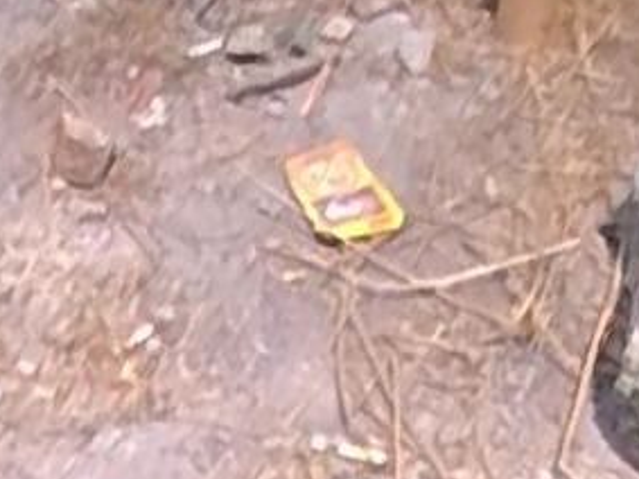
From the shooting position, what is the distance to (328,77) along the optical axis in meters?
1.27

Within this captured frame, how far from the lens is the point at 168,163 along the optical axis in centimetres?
120.2

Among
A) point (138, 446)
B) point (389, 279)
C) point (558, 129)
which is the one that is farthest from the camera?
point (558, 129)

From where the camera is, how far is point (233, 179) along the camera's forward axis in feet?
3.87

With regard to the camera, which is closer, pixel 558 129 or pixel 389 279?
pixel 389 279

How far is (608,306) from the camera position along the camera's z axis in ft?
3.73

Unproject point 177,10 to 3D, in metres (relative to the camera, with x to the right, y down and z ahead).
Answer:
(-0.125, -0.200, 1.338)

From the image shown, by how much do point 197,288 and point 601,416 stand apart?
0.31m

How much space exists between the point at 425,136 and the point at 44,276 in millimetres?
328

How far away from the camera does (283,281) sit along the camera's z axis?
111.8cm

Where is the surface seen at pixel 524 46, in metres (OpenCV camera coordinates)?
(0.171, -0.160, 1.270)

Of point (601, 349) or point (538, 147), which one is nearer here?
point (601, 349)

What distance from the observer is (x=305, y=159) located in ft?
3.88

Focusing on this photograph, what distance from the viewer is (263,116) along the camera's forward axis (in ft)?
4.08

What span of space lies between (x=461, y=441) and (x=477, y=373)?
63 millimetres

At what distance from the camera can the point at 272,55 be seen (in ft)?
4.28

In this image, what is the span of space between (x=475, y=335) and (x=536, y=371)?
0.05 metres

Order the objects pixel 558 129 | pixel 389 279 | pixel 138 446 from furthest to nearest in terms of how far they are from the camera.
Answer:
1. pixel 558 129
2. pixel 389 279
3. pixel 138 446

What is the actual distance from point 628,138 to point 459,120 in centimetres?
13.9

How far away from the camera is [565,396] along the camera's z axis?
42.20 inches

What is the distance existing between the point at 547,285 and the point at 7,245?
0.40 meters

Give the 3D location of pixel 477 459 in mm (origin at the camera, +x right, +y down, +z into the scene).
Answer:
(108, 151, 1032)
